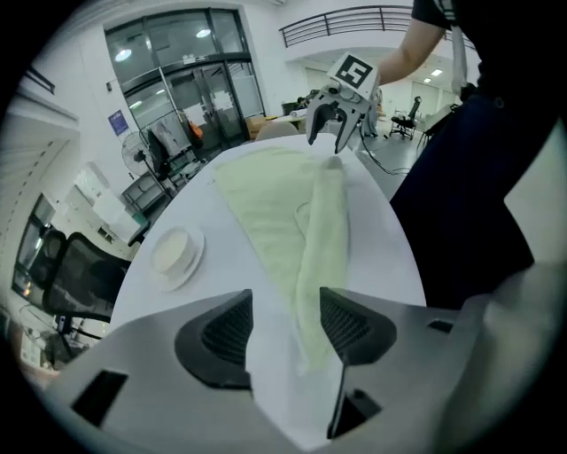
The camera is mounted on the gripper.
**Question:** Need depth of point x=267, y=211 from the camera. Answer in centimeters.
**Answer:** 28.6 cm

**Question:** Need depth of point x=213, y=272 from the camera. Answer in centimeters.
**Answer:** 21.2 cm

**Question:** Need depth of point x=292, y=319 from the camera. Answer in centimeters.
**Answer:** 15.0 cm

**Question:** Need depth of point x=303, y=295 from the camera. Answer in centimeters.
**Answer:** 16.8 cm

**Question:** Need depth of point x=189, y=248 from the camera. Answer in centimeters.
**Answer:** 21.0 cm

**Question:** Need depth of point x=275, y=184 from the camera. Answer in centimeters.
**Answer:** 34.7 cm

